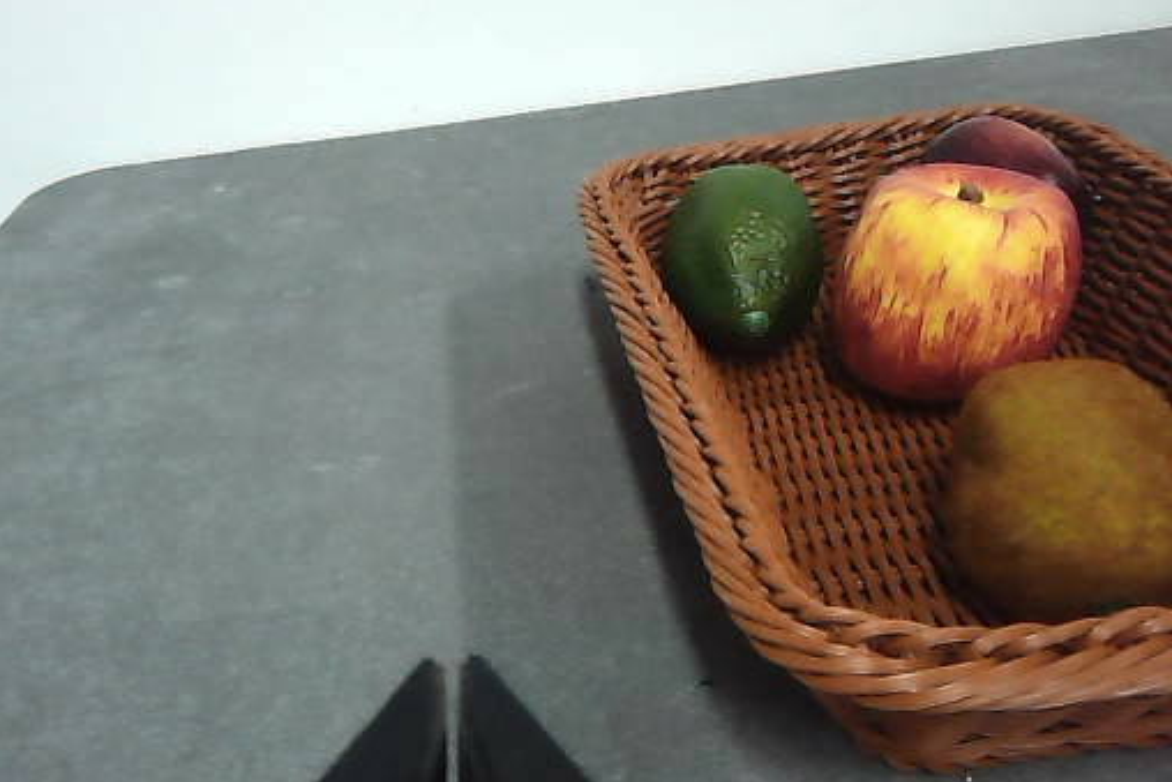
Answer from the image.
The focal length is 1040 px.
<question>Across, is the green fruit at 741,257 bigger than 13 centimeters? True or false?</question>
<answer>false</answer>
